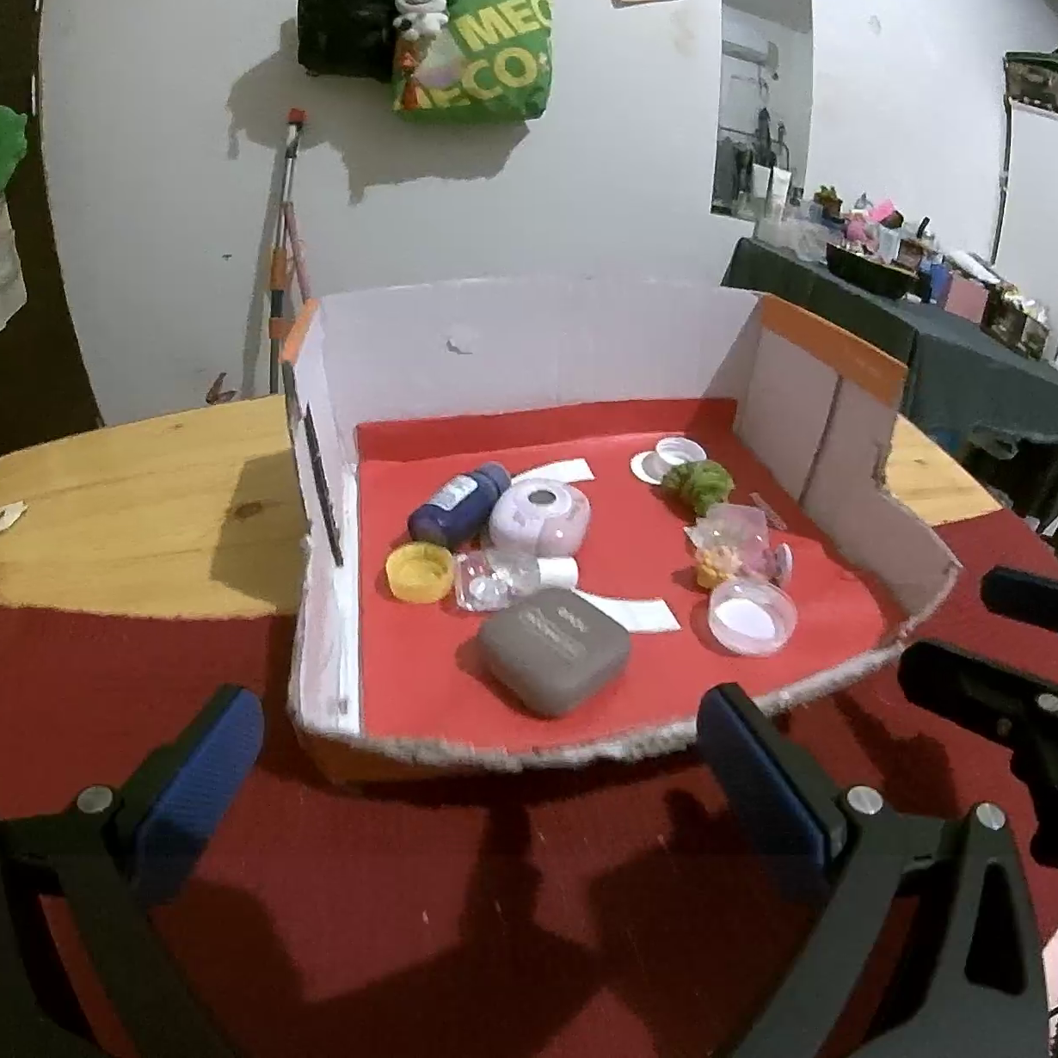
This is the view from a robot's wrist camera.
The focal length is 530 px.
1. Splitting the image down the middle and listing items per half, on which half's list, left or right, does the white dish at (752, 618) not appear?
Left.
2. Would turning the camera to the right make the white dish at (752, 618) drift toward the edge of the frame?
No.
